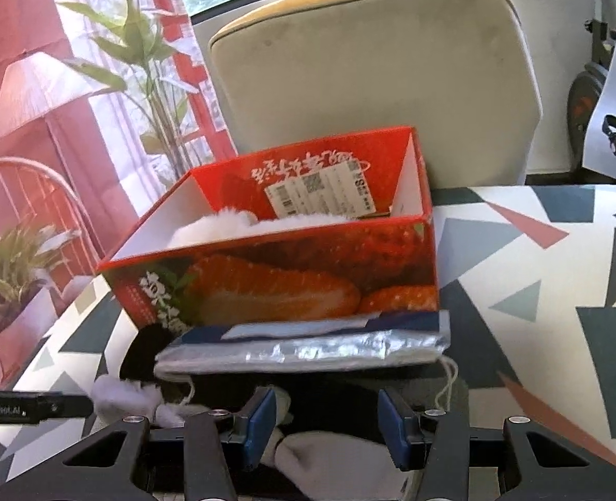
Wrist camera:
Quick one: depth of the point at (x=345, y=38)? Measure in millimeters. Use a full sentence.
The z-distance from the camera to the point at (x=345, y=38) is 413 mm.
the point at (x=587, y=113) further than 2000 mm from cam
no
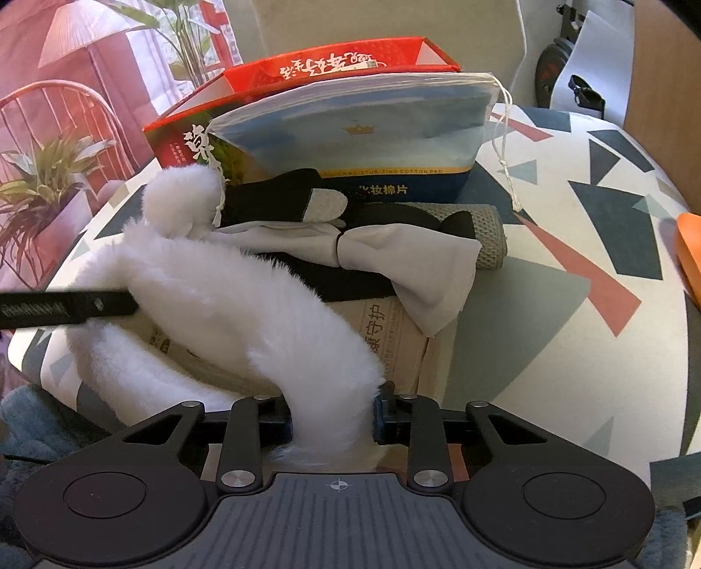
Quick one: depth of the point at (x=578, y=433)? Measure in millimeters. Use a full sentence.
The z-distance from the camera to the point at (x=578, y=433) is 144 mm.
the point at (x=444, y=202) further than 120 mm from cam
yes
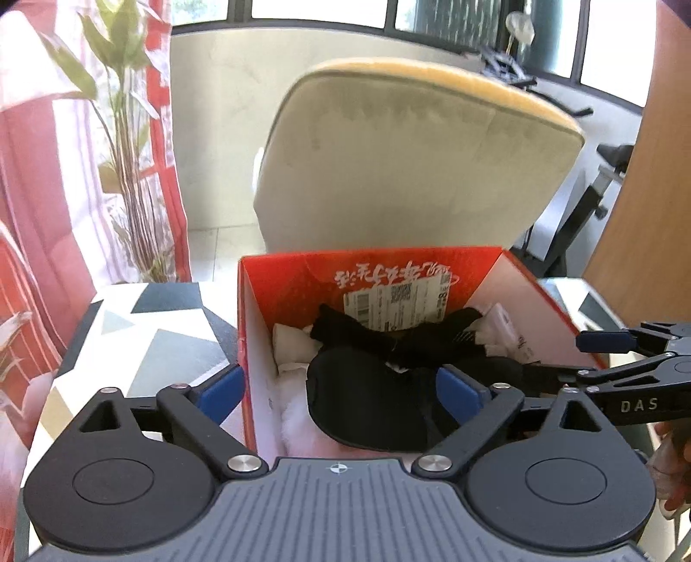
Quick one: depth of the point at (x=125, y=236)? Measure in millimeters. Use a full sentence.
The z-distance from the camera to the point at (x=125, y=236) is 487 mm.
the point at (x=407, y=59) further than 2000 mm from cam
no
